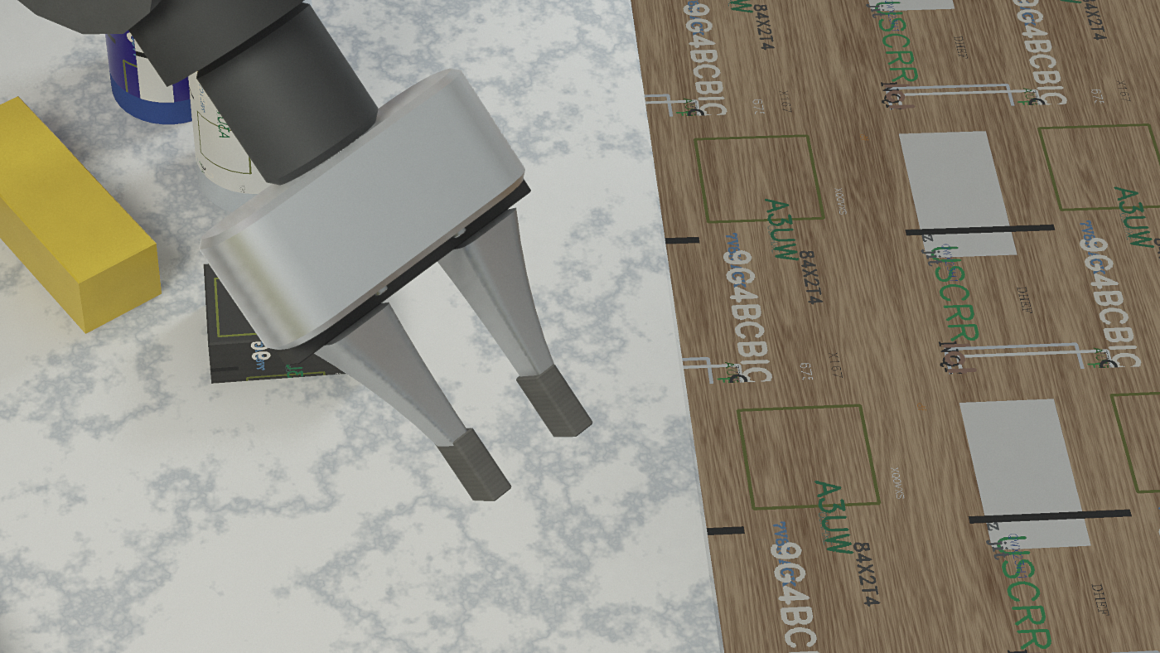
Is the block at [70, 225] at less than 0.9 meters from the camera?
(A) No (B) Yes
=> (A) No
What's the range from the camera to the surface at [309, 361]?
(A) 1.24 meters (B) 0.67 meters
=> (A) 1.24 meters
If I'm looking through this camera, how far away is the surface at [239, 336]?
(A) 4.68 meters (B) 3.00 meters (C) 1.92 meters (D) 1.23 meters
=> (D) 1.23 meters
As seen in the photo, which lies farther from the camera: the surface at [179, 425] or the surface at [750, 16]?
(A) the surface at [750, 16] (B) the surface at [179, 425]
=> (A) the surface at [750, 16]
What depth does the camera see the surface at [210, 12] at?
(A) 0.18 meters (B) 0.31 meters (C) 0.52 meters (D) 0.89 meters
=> (D) 0.89 meters
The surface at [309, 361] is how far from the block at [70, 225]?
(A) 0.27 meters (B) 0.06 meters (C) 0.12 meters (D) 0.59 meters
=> (C) 0.12 meters
